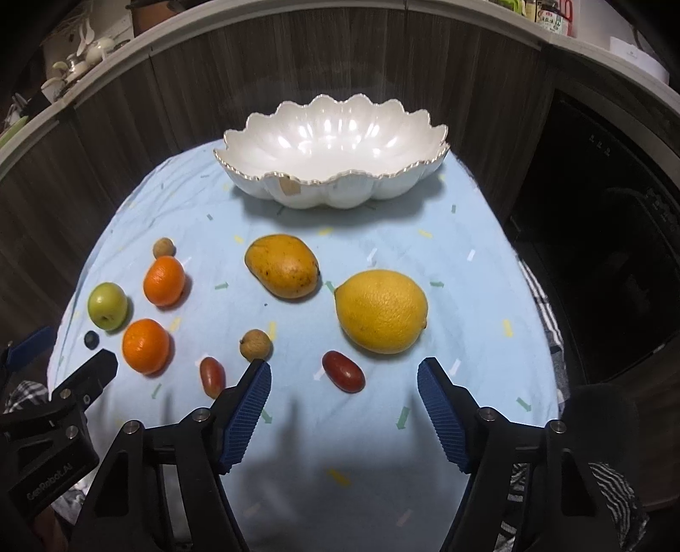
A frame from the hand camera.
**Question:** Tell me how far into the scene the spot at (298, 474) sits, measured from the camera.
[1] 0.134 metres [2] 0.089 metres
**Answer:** 1

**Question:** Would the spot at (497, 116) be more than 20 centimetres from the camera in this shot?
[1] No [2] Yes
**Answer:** 2

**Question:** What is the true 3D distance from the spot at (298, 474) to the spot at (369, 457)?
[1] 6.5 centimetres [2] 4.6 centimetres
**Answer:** 2

